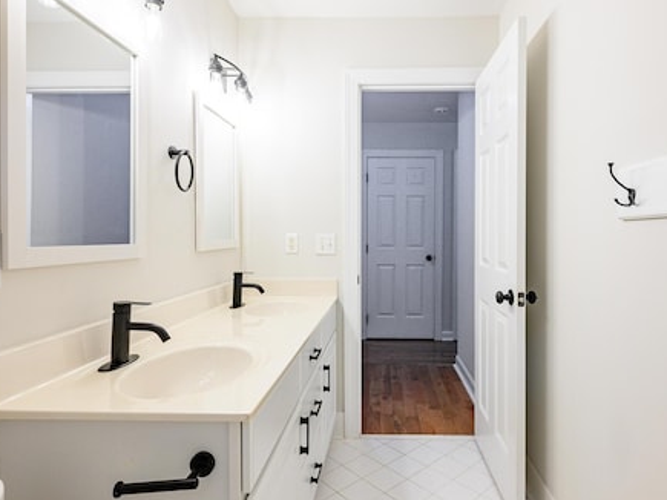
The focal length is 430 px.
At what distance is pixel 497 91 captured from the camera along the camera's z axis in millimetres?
1827

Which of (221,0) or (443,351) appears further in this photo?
(443,351)

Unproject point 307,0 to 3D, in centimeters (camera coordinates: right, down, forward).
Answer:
(-12, -129, 222)

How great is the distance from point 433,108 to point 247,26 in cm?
201

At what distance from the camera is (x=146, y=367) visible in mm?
1287

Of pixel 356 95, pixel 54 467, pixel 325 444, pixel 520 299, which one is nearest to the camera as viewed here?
pixel 54 467

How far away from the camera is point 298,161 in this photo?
2.43m

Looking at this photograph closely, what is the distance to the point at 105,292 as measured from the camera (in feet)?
4.47

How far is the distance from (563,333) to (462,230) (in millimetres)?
2211

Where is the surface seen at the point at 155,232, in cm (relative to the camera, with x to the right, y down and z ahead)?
(-61, -6, 162)

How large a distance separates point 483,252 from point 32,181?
1.79 meters

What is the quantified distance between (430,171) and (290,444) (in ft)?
12.3

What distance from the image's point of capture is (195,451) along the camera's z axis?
923mm

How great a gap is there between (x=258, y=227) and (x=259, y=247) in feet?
0.37

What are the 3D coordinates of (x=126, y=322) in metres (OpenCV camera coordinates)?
(-0.55, 0.20, 1.27)

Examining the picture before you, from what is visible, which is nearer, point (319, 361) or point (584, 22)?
point (584, 22)

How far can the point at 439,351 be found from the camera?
13.6 feet

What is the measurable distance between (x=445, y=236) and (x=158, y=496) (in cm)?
398

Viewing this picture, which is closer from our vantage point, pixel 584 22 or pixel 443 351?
pixel 584 22

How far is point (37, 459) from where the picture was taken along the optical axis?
0.97m

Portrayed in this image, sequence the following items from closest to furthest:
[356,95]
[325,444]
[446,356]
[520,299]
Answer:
1. [520,299]
2. [325,444]
3. [356,95]
4. [446,356]

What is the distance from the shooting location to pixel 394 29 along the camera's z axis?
2333 millimetres

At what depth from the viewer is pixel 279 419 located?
46.2 inches
